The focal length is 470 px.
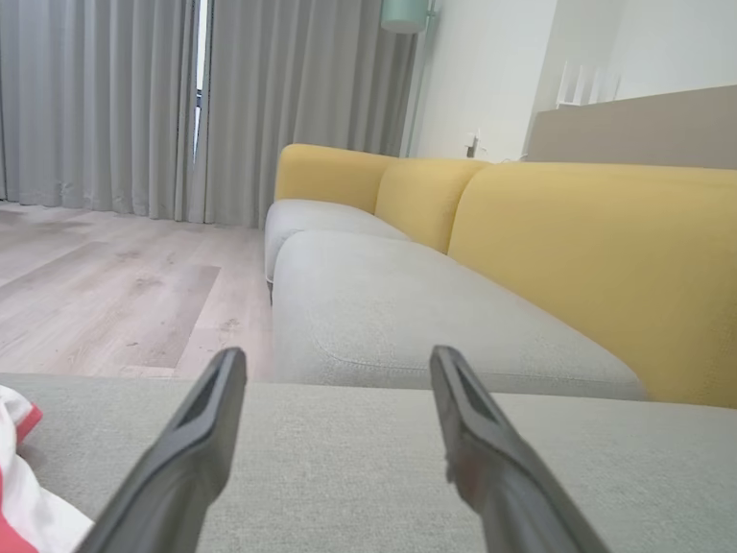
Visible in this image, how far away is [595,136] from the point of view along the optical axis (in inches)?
61.51

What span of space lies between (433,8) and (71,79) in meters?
2.478

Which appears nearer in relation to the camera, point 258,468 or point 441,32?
point 258,468

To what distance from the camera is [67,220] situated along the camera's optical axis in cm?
288.2

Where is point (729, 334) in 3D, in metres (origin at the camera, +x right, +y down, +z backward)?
(0.537, 0.087, -0.717)

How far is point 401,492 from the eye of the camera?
0.299m

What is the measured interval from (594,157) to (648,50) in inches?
20.13

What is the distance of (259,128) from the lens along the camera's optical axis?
11.429ft

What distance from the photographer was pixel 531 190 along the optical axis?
130.3 cm

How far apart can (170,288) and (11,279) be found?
577mm

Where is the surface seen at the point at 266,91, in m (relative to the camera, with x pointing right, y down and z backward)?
(-0.733, -1.312, -3.439)

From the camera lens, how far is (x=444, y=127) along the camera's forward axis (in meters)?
2.823

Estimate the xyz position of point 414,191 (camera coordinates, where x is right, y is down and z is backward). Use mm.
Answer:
(199, -374, -2165)

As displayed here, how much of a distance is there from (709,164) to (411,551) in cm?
125.1

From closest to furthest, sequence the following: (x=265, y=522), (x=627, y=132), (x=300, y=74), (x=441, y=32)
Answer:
(x=265, y=522) < (x=627, y=132) < (x=441, y=32) < (x=300, y=74)

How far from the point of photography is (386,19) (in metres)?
3.076

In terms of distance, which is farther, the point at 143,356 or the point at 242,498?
the point at 143,356

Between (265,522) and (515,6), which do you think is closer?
(265,522)

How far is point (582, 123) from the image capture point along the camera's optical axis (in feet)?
5.375

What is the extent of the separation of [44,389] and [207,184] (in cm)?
333.6

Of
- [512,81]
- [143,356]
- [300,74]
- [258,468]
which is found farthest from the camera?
[300,74]

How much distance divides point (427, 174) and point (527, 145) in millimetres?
400

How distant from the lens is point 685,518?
12.64 inches
